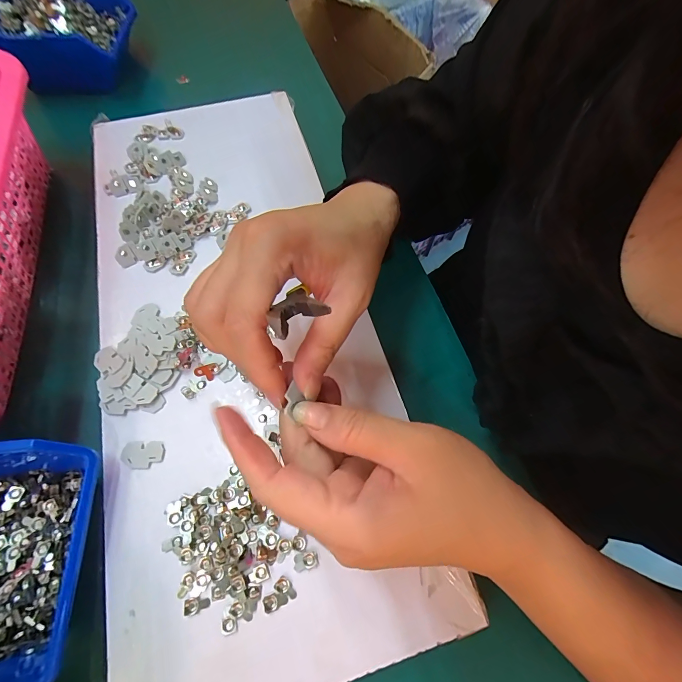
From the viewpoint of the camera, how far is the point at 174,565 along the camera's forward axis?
20.6 centimetres

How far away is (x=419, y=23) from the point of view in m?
1.18

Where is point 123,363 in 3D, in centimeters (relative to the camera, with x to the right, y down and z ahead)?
(-15.8, 1.6, 25.2)

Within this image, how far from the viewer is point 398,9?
43.88 inches

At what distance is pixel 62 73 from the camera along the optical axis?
0.38m

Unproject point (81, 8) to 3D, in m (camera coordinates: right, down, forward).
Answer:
(-0.288, -0.369, 0.384)

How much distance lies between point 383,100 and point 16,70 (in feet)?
0.99

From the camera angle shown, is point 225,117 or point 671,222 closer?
point 671,222

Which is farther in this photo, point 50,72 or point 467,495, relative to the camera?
point 50,72

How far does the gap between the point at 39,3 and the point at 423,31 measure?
1.26 metres

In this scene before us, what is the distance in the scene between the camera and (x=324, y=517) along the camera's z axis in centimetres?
13.5

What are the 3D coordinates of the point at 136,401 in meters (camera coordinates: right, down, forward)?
(-0.143, 0.043, 0.241)

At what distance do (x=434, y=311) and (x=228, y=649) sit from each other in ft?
0.88

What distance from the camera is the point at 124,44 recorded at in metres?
0.40

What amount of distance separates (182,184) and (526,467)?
1.179ft

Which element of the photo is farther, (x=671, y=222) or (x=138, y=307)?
(x=138, y=307)

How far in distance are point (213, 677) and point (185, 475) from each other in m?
0.11

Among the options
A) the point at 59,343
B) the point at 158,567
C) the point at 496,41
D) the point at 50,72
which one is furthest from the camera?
the point at 50,72

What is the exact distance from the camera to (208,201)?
1.039ft

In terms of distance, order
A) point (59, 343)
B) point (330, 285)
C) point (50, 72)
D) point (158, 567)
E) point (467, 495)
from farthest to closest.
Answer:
point (50, 72) → point (59, 343) → point (158, 567) → point (330, 285) → point (467, 495)

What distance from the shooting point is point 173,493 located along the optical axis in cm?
22.2

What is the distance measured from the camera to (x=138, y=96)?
47.1cm

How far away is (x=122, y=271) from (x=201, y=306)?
0.568ft
